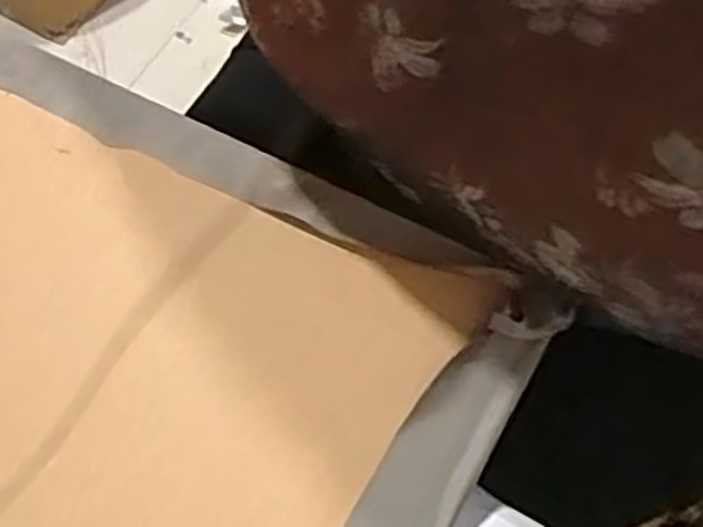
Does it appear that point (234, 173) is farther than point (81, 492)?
Yes

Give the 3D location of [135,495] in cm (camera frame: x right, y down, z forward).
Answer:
(-8.4, 8.9, 33.3)

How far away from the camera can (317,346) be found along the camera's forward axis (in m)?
0.355

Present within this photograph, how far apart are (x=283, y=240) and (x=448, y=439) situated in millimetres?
102

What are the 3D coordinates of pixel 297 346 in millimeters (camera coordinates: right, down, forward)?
(-23, 33, 356)

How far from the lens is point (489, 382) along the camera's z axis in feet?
1.144

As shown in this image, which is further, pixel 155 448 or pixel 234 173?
pixel 234 173

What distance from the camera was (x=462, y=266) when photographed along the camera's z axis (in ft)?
1.195

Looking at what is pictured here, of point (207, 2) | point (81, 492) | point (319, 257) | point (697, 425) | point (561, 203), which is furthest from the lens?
point (207, 2)

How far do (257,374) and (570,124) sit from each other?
0.162 meters

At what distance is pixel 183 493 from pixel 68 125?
180mm

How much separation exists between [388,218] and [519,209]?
0.096 m

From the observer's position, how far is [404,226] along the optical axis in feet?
1.227

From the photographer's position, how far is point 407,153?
12.25 inches

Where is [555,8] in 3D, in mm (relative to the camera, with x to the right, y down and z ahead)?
(49, -64, 228)

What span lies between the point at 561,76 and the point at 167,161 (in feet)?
0.660

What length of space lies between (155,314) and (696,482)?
0.293m

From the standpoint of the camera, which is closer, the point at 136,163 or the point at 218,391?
the point at 218,391

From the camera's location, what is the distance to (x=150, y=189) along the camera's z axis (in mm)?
384

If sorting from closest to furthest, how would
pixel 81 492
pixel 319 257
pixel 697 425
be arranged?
1. pixel 81 492
2. pixel 319 257
3. pixel 697 425

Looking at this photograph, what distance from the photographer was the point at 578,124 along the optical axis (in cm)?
24.9

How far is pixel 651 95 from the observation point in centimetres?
22.9

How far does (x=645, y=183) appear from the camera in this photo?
245mm
